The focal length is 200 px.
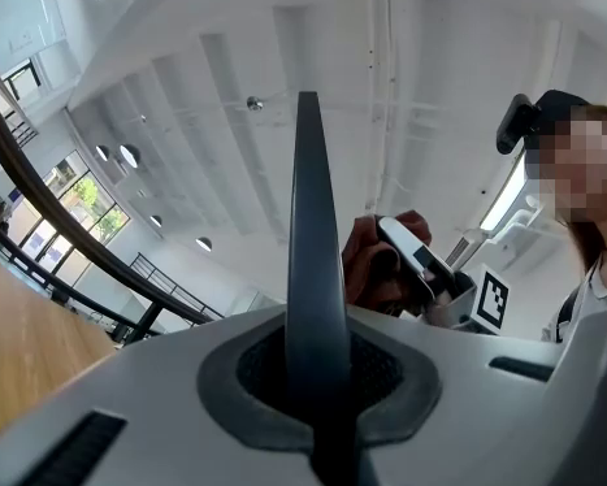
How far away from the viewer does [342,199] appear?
11.492 feet

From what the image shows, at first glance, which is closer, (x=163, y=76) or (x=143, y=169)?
(x=163, y=76)

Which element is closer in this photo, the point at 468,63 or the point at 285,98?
the point at 468,63

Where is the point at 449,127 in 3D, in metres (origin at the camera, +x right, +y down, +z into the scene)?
(1.718, -1.288, 1.715)

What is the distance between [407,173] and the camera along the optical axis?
2471mm

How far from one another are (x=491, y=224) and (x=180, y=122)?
5845 mm

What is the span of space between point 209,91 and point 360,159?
2.942m

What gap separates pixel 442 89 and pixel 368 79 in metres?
0.847

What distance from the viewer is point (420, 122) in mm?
1841

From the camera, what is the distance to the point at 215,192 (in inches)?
184.83

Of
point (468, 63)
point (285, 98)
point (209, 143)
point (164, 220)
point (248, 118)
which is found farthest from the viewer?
point (164, 220)

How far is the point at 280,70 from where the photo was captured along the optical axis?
2.080m

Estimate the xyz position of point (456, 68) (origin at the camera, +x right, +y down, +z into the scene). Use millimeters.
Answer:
(1569, -1702, 1175)

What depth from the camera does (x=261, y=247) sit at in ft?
19.142

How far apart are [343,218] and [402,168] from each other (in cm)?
167.5

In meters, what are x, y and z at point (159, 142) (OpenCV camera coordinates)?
(-3.843, -2.482, 4.091)

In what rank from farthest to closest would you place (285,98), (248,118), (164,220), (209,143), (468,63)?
(164,220) > (209,143) > (248,118) > (285,98) > (468,63)

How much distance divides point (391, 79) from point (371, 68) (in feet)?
0.879

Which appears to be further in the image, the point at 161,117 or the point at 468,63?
the point at 161,117

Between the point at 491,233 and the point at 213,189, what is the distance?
546.5 cm

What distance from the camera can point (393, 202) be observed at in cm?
299.7

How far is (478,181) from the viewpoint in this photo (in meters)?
2.008

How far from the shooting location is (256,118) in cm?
287.0
